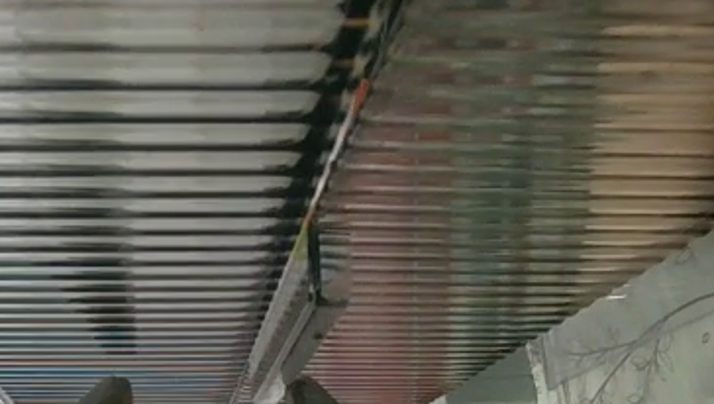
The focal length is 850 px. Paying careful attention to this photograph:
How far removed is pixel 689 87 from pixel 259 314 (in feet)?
0.220

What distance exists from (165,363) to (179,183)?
73 millimetres

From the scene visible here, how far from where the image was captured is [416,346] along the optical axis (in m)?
0.151

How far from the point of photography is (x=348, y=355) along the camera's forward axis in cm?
15.4

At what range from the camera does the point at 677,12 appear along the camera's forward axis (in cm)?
6.7

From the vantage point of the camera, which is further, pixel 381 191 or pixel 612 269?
pixel 612 269

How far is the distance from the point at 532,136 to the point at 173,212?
0.036m

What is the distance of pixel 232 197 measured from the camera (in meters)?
0.086

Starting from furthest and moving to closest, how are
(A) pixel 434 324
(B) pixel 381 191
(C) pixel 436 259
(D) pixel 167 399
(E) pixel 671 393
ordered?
(E) pixel 671 393 > (D) pixel 167 399 > (A) pixel 434 324 > (C) pixel 436 259 > (B) pixel 381 191

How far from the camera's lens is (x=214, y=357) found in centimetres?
14.4

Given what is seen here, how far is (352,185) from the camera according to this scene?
86 millimetres

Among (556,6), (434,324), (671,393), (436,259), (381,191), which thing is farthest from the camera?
(671,393)

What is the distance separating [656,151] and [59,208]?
0.193ft

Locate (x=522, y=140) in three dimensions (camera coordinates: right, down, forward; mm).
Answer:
(15, -5, 82)

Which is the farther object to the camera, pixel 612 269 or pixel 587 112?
pixel 612 269

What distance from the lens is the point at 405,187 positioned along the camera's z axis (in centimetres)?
8.8

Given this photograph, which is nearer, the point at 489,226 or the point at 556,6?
the point at 556,6

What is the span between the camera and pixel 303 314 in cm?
11.2

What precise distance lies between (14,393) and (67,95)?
11.2 centimetres

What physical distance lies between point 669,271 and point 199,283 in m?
0.145

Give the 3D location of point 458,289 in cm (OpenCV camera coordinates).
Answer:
(1.4, 1.3, 12.3)

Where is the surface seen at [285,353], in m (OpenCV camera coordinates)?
(-0.012, 0.024, 0.133)

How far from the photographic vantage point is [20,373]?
14.3cm
